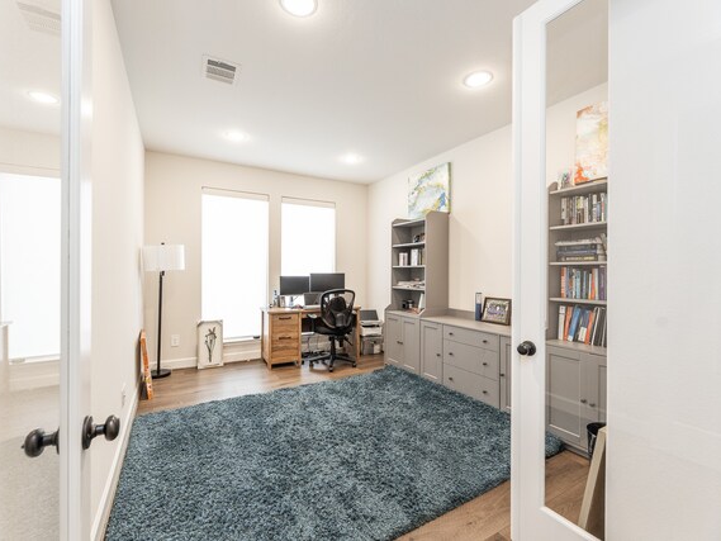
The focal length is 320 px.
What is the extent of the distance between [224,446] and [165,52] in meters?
2.73

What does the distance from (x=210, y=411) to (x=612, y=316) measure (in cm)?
293

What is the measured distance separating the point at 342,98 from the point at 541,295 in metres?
2.31

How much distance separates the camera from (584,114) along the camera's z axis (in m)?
1.27

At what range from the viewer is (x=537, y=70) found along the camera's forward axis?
1.38m

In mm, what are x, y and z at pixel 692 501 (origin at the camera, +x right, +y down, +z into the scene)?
(988, 688, 991)

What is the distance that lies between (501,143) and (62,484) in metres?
3.89

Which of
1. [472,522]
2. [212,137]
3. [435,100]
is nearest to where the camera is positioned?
[472,522]

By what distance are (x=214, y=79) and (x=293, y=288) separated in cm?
280

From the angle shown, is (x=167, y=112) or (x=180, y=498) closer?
(x=180, y=498)

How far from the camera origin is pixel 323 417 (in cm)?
269

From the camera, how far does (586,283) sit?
131 centimetres

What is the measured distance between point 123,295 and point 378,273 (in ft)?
11.7

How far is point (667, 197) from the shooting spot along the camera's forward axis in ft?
3.45

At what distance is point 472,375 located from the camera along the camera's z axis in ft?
10.3

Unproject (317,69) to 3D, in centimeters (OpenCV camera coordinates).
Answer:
(-32, -148, 238)

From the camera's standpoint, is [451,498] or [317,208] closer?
[451,498]

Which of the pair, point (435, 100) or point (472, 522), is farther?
point (435, 100)

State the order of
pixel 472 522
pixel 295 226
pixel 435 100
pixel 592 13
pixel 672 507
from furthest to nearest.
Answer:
1. pixel 295 226
2. pixel 435 100
3. pixel 472 522
4. pixel 592 13
5. pixel 672 507

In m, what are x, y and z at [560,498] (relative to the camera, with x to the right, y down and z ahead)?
(0.81, 0.92, 1.33)

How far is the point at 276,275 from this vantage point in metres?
4.76

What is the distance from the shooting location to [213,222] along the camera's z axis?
172 inches

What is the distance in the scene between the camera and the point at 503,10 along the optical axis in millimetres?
1857
